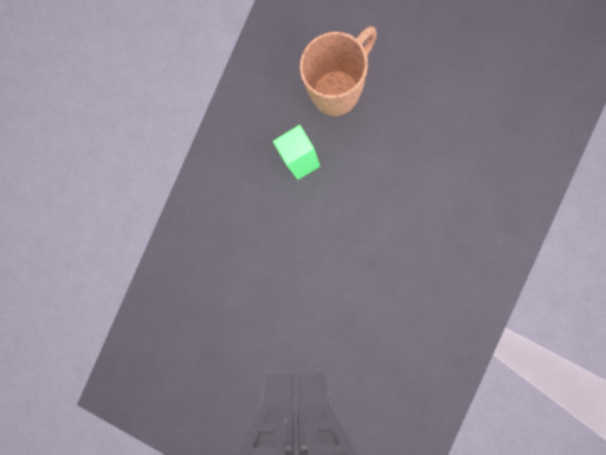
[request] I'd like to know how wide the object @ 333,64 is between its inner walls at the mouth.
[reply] Approximately 7.6 cm.
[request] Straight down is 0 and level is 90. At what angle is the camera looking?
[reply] Approximately 7 deg.
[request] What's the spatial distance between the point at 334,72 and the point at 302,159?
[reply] Approximately 16.8 cm.
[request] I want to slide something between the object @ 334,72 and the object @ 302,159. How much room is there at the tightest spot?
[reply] Approximately 4.6 cm.
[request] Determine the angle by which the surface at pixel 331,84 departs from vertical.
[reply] Approximately 90 deg.
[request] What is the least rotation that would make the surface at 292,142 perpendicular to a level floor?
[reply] Approximately 90 deg.
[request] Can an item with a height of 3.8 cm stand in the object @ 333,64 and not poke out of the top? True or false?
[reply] True.
